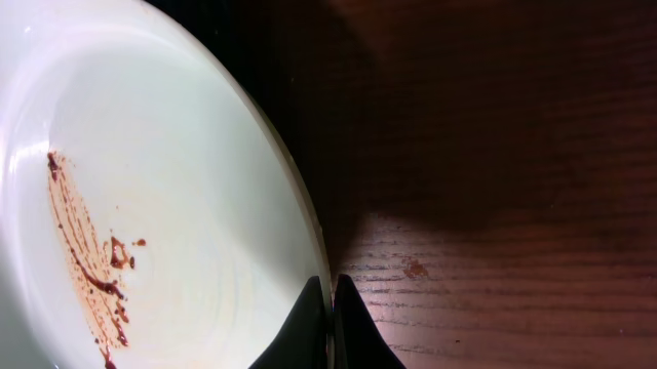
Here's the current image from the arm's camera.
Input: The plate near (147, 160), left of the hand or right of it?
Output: left
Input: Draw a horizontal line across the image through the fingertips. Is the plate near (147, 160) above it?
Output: yes
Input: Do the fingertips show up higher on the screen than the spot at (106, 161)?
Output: no
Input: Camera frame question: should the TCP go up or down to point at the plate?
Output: up
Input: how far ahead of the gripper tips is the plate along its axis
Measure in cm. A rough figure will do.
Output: 3 cm
